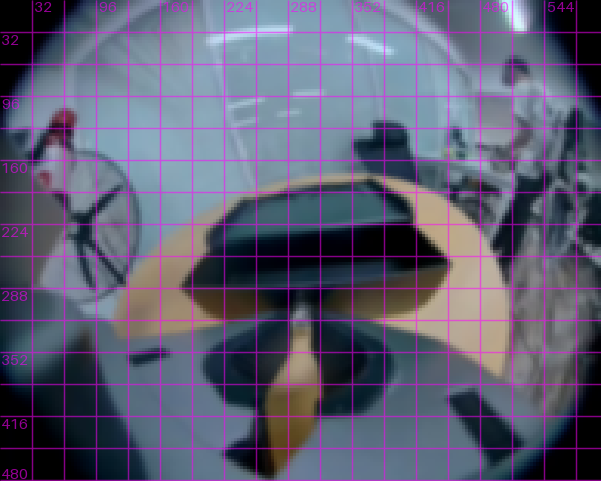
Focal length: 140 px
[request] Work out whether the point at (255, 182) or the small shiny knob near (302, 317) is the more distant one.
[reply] The point at (255, 182).
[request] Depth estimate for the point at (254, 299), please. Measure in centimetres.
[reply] 12.0 cm.
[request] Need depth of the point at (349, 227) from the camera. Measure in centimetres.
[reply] 13.6 cm.
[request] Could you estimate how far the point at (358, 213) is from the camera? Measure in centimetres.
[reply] 14.9 cm.
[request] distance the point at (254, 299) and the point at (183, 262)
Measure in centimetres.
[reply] 27.8 cm.
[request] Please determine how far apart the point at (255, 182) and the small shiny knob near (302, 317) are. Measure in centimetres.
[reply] 90.8 cm.
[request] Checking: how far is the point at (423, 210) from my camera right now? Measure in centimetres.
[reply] 25.0 cm.
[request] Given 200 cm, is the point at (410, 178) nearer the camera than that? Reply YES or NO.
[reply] YES.
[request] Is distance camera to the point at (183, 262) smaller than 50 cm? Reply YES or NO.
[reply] YES.
